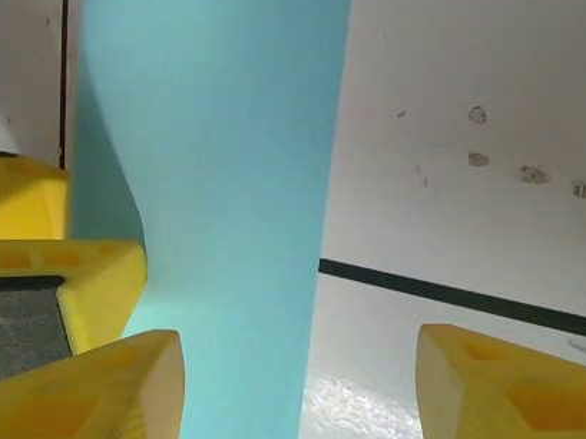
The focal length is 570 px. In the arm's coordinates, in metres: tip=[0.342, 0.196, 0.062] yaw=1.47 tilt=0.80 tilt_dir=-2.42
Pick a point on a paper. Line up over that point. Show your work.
Paper: at (214, 42)
Where the gripper would land: (424, 299)
Offset right in the image ≈ -0.063 m
Offset up in the image ≈ 0.070 m
Image right, in the arm's axes = (cos(yaw), sin(yaw)) = (cos(1.47), sin(1.47)) = (0.101, 0.995)
Image up, in the arm's axes = (-sin(yaw), cos(yaw)) = (-0.995, 0.101)
Move = offset right × image right + offset up × image up = -0.063 × (0.101, 0.995) + 0.070 × (-0.995, 0.101) = (-0.076, -0.056) m
Goal = tip + move = (0.342, 0.196) + (-0.076, -0.056) = (0.266, 0.140) m
Distance to move = √((-0.076)² + (-0.056)²) = 0.094 m
Lined up to begin with (within 0.02 m)? 0.094 ≥ 0.02, so no
